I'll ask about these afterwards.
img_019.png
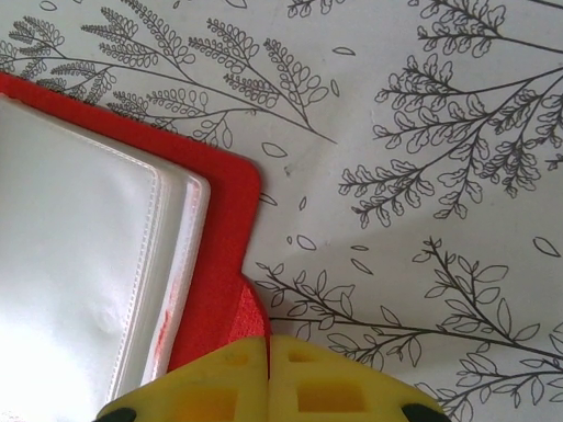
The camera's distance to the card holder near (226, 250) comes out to 11.0cm.
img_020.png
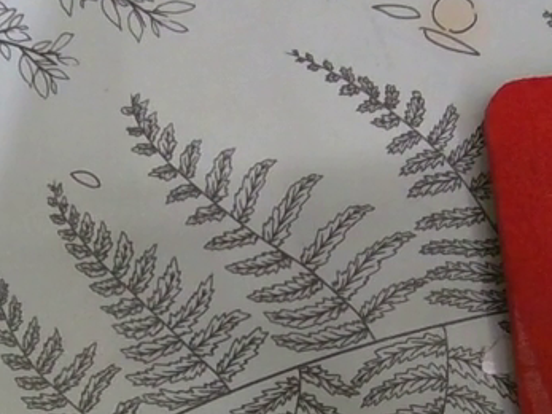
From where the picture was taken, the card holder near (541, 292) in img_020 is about 9.9cm away.
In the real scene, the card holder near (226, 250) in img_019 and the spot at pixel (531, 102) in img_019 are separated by 7.5cm, point to point.
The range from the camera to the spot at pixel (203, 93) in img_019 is 10.5cm.
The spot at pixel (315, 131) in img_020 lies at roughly 10.6cm from the camera.
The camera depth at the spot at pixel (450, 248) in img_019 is 9.5cm.
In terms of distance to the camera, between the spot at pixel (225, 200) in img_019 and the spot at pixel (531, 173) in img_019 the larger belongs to the spot at pixel (225, 200) in img_019.
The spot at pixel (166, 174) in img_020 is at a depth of 10.4cm.
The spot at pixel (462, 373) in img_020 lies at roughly 10.0cm from the camera.
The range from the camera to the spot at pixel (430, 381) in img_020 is 10.0cm.
